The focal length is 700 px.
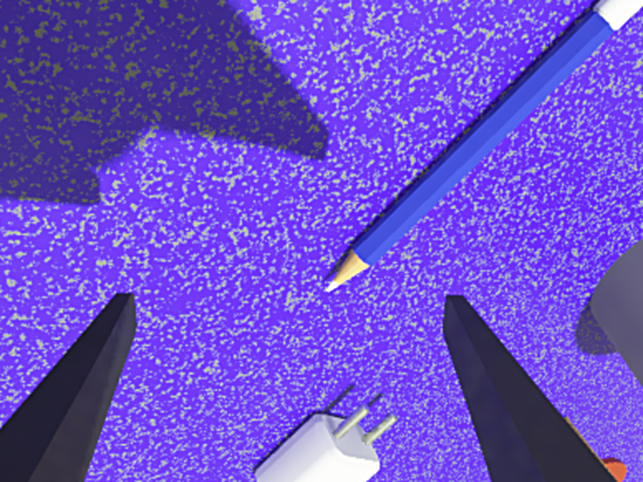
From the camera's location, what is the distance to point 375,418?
302mm

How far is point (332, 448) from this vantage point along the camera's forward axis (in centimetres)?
26.5

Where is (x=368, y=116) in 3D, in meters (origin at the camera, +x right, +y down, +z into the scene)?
(0.013, -0.033, 0.190)

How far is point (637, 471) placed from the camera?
0.508 metres

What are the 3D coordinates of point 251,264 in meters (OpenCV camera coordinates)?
(-0.021, 0.007, 0.209)

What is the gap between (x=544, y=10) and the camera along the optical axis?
0.191m

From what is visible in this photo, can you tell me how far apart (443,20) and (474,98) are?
0.098 feet

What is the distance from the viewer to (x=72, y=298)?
19.0 cm

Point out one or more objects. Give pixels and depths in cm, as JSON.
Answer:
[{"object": "pencil", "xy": [496, 125], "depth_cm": 20.3}, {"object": "plug", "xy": [320, 466], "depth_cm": 26.5}]

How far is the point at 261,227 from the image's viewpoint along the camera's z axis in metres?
0.201

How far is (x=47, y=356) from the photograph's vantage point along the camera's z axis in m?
0.200

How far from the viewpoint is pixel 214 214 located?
19.1cm
